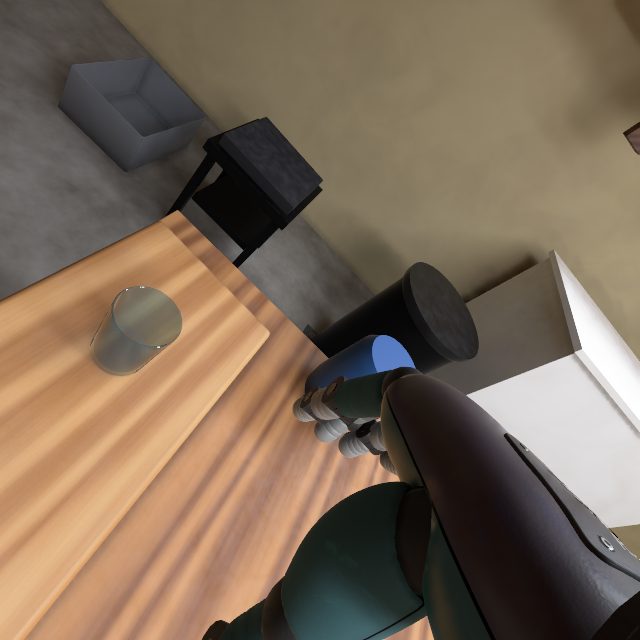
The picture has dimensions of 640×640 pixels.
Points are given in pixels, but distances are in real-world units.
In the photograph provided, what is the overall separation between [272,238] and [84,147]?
100.0cm

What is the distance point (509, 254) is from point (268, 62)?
1757mm

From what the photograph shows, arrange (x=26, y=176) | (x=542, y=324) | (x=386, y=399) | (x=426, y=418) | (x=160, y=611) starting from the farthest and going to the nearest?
1. (x=542, y=324)
2. (x=26, y=176)
3. (x=160, y=611)
4. (x=386, y=399)
5. (x=426, y=418)

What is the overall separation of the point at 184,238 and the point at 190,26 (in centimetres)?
221.1

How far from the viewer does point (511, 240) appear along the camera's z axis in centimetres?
231.7

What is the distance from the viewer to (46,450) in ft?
1.31

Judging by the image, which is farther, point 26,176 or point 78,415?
point 26,176

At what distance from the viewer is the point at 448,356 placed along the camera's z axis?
5.281ft

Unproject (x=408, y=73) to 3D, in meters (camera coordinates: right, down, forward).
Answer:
(0.449, -1.250, 2.020)

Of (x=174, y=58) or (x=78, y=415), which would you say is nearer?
(x=78, y=415)

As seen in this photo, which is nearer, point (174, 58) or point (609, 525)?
point (609, 525)

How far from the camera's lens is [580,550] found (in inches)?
2.77

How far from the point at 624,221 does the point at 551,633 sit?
2.61 metres

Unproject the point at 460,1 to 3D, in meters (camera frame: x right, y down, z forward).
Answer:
(0.635, -1.440, 1.801)

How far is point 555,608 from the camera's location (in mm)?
61

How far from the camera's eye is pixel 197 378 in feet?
1.80

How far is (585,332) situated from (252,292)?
152.0cm

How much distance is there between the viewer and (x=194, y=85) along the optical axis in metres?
2.41

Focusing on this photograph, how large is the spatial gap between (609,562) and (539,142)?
2.39 meters

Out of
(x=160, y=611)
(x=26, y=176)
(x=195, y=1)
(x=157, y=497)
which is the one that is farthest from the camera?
(x=195, y=1)

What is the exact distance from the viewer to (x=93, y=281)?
51.3cm

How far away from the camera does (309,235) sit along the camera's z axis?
8.614ft

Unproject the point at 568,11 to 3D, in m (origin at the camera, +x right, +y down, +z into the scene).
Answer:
(1.064, -1.321, 1.706)
